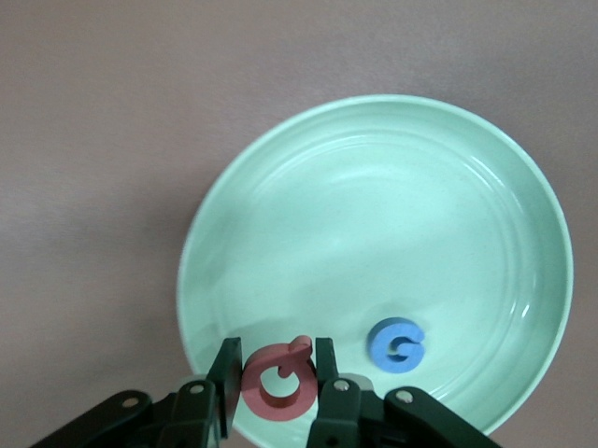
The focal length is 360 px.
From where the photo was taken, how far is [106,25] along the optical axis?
0.572 ft

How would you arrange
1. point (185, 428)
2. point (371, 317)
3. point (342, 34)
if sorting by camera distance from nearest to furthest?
point (185, 428), point (342, 34), point (371, 317)

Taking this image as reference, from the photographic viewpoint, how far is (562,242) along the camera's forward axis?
0.18m

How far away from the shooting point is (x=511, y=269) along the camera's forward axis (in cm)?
19.7

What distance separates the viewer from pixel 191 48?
0.584 feet

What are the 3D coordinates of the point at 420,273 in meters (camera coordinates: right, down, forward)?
(0.066, 0.027, 0.199)

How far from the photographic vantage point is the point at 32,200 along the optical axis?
0.19 meters

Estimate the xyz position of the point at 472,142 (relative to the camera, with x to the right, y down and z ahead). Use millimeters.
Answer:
(83, -41, 175)

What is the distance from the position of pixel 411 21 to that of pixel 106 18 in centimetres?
15.0

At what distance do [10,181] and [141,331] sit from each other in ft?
0.34

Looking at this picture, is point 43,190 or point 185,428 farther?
point 43,190

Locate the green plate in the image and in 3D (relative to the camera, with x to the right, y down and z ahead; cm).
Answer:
(374, 187), at (3.8, -2.0, 19.0)

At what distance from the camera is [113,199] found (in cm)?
18.8

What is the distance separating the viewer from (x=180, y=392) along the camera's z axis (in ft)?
0.38

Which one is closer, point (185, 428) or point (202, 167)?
point (185, 428)

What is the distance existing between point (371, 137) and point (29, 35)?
0.17 metres

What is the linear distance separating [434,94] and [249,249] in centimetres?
12.6

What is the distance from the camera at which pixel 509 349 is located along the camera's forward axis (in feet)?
0.65
